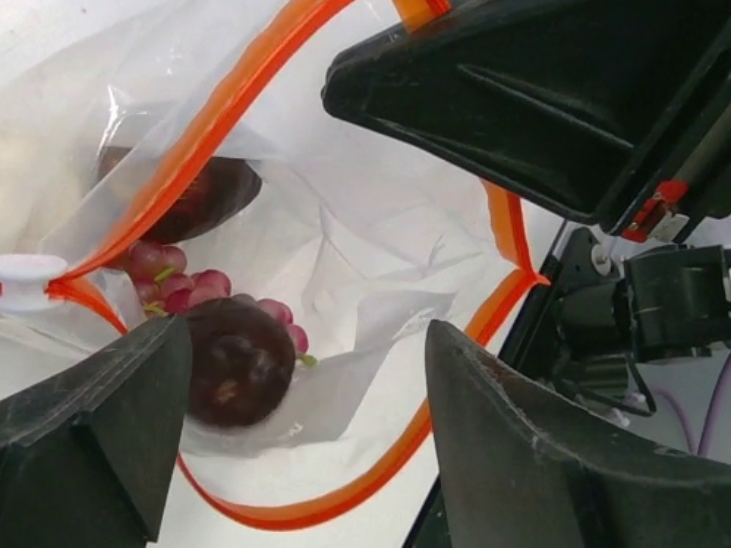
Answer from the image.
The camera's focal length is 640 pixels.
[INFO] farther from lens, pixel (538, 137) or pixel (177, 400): pixel (538, 137)
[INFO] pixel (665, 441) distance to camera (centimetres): 64.4
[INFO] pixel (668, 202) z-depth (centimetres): 16.6
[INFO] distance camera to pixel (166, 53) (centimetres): 38.7
